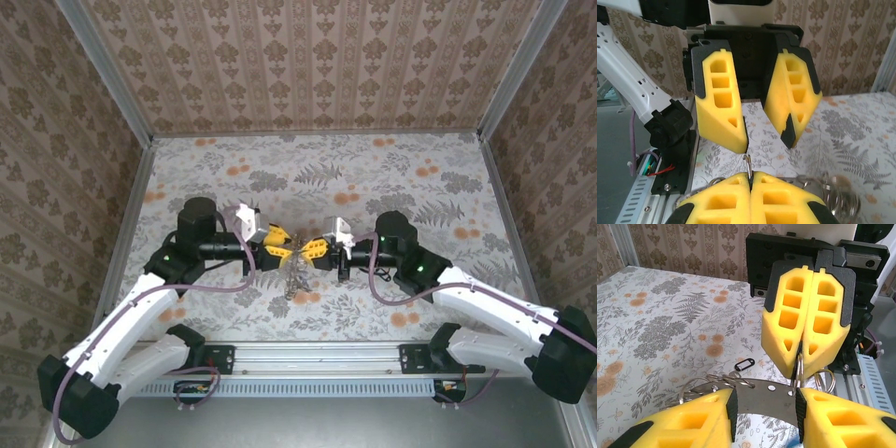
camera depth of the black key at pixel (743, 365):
17.5 inches.
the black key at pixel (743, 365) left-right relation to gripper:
Left.
